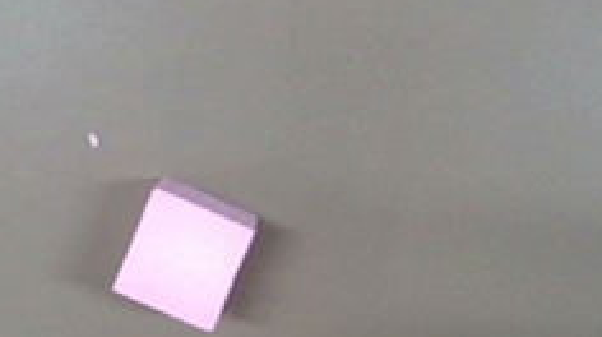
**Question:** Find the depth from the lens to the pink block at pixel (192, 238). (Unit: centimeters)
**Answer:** 54.4

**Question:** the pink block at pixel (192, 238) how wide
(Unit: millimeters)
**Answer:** 59

